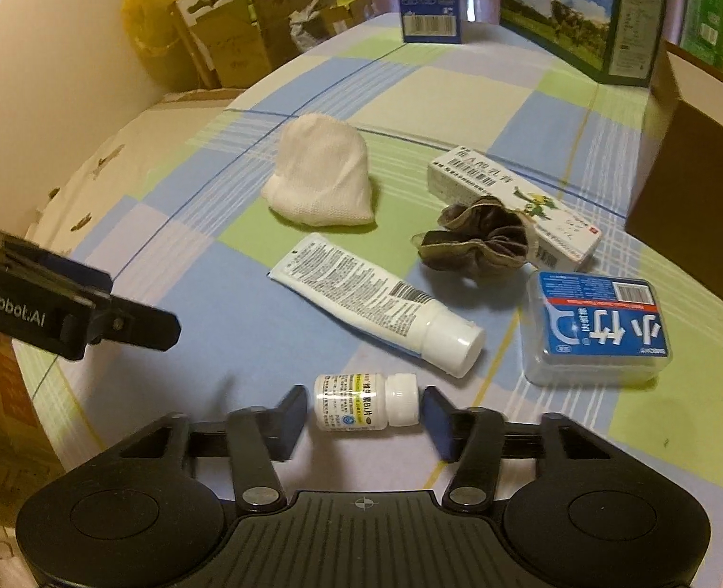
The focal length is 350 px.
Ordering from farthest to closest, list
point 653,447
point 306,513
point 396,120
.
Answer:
point 396,120
point 653,447
point 306,513

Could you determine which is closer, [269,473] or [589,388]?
[269,473]

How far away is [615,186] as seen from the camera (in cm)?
23.7

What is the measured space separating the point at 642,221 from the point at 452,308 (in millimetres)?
162

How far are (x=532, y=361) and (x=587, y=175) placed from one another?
0.637 feet

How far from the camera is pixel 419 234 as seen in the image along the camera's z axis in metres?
0.221

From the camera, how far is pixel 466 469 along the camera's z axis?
6.5 centimetres

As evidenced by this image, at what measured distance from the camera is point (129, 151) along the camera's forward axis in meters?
1.036

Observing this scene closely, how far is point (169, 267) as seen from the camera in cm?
25.4

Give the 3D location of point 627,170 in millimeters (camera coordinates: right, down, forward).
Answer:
(246, -119, 247)

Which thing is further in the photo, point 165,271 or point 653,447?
point 165,271

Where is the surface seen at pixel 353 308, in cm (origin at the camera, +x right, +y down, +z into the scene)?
(-0.4, 0.8, 19.1)

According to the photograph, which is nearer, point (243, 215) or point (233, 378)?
point (233, 378)

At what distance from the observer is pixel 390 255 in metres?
0.227

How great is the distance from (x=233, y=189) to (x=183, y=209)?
0.052 meters

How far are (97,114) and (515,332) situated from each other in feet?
5.642

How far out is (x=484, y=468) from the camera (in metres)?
0.065

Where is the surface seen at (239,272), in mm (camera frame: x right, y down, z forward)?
(-85, -16, 238)

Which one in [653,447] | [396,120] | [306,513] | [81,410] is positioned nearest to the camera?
[306,513]

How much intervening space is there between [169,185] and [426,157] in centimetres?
26.0

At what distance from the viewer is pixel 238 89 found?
1.068m

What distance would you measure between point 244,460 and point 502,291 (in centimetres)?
17.6

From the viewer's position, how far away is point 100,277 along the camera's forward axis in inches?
7.45
